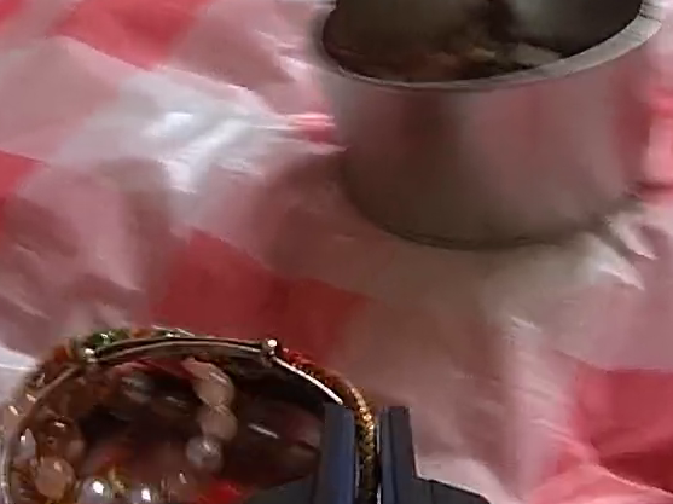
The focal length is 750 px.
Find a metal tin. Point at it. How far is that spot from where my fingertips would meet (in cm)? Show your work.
Where the fingertips would meet: at (373, 454), depth ≈ 12.9 cm
Metal tin: at (515, 156), depth ≈ 17.4 cm
Ahead = object depth - fingertip depth = 17.4 - 12.9 = 4.5 cm
Right of the fingertips ≈ 3.4 cm
Down from the fingertips ≈ -5.9 cm
Total distance = √(ahead² + right² + down²) = √(4.5² + 3.4² + (-5.9)²) = 8.2 cm
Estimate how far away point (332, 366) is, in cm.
17.4
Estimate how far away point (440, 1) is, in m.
0.235
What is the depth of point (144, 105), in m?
0.231
